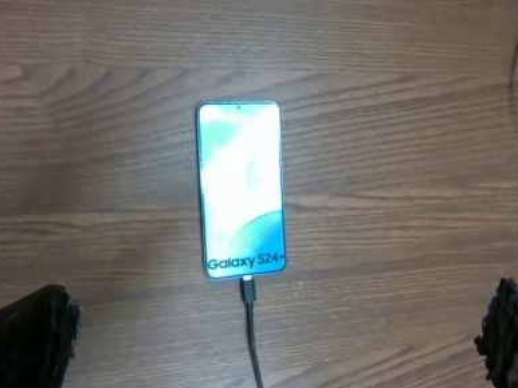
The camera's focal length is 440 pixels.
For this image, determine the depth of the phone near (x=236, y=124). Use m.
I'd say 0.399 m.
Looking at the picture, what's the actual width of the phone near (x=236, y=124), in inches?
roughly 2.9 in
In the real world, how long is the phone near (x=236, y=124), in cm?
Best guess, 15.6 cm.
